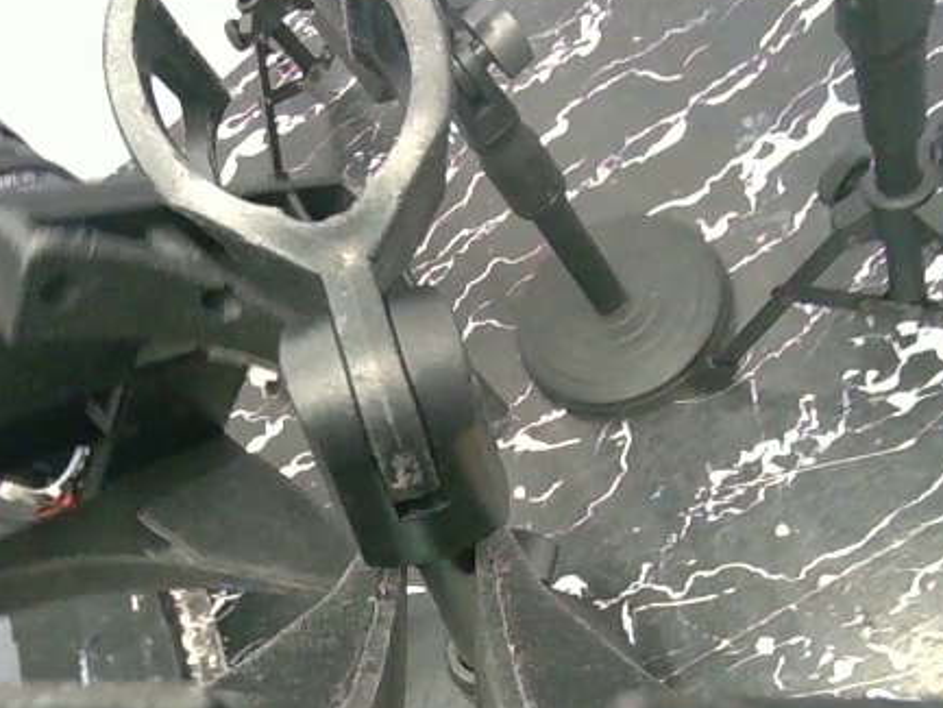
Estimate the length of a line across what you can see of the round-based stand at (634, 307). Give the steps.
Real size ≈ 10.6 cm
Opposite edges: (535, 383), (710, 250)
Apparent size = √((710 - 535)² + (383 - 250)²) = 220 px
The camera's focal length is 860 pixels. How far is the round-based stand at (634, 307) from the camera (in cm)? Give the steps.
Depth = focal length · real size / apparent size = 860 · 10.6 / 220 = 41.4 cm
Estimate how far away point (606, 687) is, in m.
0.079
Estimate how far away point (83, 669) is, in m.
0.530
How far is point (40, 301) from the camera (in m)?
0.159
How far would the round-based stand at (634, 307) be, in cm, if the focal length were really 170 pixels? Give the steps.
Depth = focal length · real size / apparent size = 170 · 10.6 / 220 = 8.2 cm
